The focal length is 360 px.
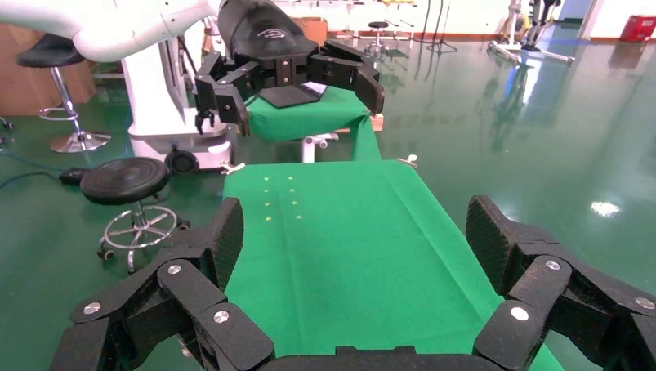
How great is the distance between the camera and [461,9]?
457.2cm

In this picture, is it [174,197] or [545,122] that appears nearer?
[174,197]

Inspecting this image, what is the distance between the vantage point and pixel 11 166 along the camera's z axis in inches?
82.03

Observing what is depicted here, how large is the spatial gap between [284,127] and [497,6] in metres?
4.494

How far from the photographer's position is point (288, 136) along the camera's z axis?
1459 mm

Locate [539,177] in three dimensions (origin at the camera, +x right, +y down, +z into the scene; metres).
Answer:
(1.304, -0.048, 2.165)

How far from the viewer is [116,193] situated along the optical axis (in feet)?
3.908

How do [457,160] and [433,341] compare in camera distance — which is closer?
[433,341]

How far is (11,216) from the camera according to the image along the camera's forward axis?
5.539 feet

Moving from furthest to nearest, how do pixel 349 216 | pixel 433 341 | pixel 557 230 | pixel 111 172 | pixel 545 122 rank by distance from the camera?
pixel 545 122 → pixel 557 230 → pixel 111 172 → pixel 349 216 → pixel 433 341

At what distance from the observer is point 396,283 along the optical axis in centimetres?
69.0

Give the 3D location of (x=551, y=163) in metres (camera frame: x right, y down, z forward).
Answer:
(1.461, -0.142, 2.297)

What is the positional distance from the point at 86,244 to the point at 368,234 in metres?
1.338

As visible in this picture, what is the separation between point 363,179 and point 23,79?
280.6 cm

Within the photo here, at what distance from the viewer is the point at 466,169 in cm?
225.5

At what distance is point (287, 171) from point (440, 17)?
14.603ft

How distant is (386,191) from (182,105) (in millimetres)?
1338

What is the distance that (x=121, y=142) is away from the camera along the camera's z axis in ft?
7.700

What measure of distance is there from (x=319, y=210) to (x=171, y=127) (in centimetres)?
127.9

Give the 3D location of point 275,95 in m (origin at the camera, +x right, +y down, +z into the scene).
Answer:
(-0.223, -0.386, 1.529)

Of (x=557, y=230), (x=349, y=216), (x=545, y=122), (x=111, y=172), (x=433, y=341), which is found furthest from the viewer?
(x=545, y=122)

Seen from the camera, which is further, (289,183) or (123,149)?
(123,149)

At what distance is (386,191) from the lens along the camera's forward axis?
957mm
